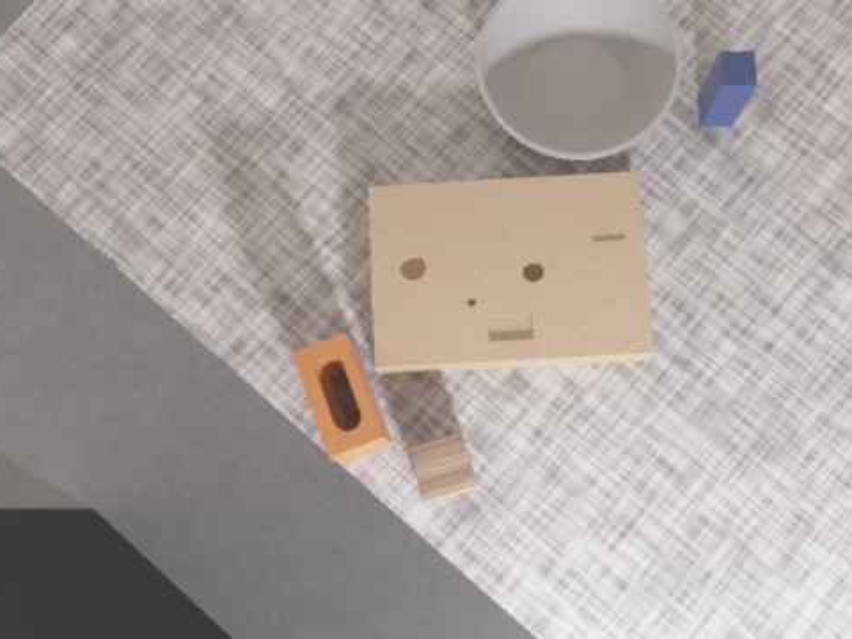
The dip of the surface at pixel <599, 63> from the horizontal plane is 0°.
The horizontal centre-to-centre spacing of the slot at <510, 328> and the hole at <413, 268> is 3in.
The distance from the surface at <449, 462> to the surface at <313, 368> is 4in.
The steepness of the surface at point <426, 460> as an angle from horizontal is 0°.
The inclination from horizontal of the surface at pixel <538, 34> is 42°.
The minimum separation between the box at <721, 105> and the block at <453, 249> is 2in.
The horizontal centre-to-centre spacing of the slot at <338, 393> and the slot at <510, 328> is 4in.
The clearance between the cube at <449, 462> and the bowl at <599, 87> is 7in.
